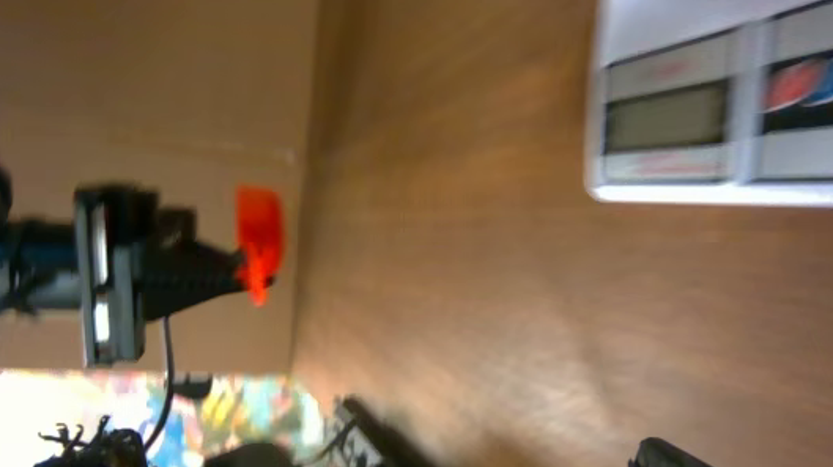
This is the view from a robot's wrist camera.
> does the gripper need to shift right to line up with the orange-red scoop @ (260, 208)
no
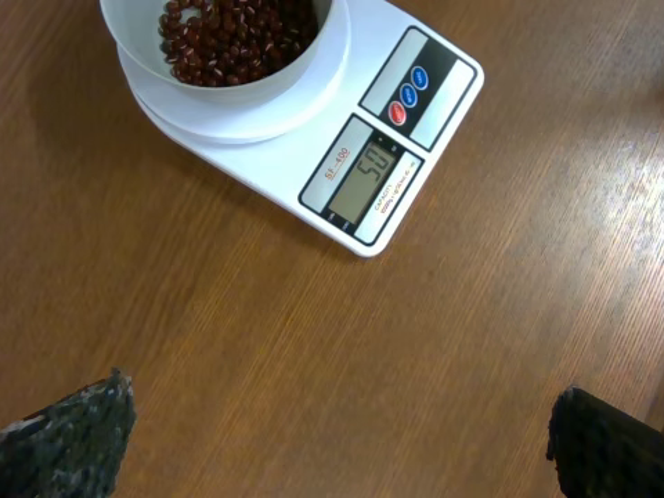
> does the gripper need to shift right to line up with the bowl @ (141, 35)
no
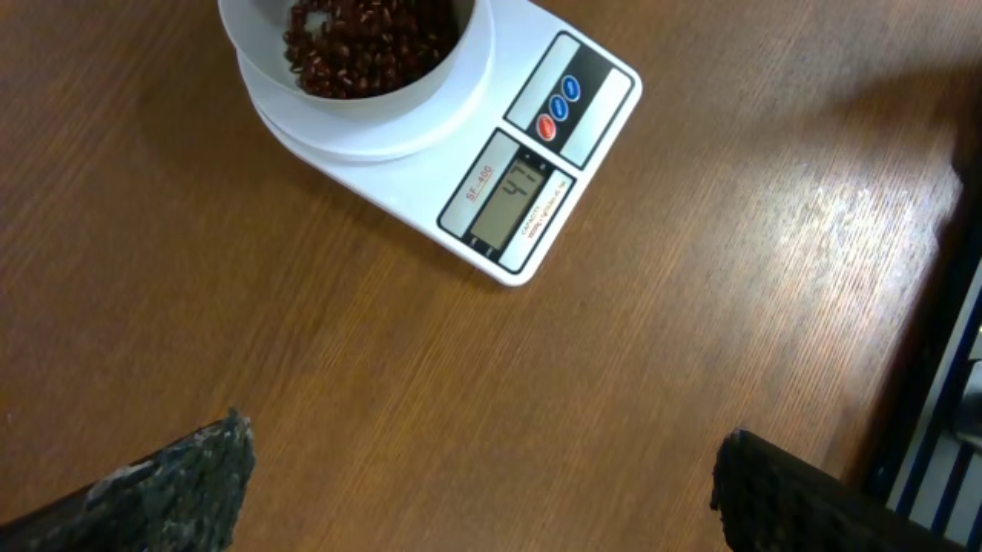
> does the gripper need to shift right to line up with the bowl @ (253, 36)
no
